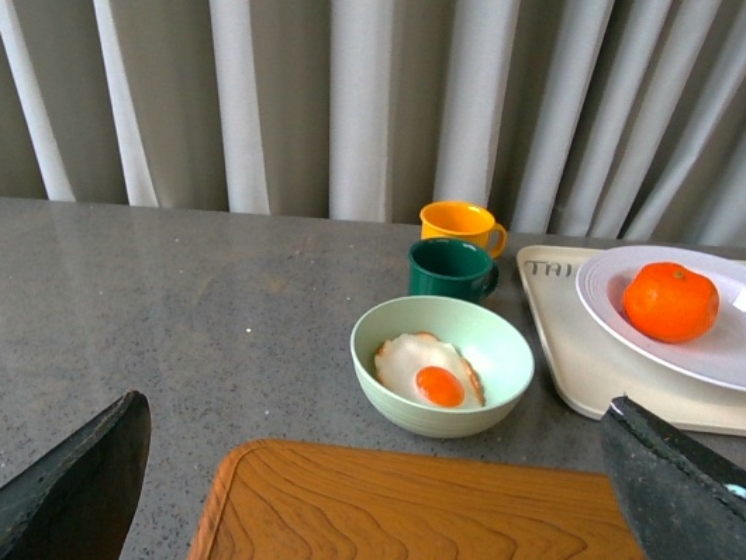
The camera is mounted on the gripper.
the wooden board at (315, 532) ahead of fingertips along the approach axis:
0.135 m.
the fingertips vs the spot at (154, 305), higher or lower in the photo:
Lower.
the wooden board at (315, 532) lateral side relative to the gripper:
Left.
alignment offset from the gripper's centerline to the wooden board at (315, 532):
Left 0.011 m, down 0.213 m.
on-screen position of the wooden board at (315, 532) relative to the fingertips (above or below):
Below.
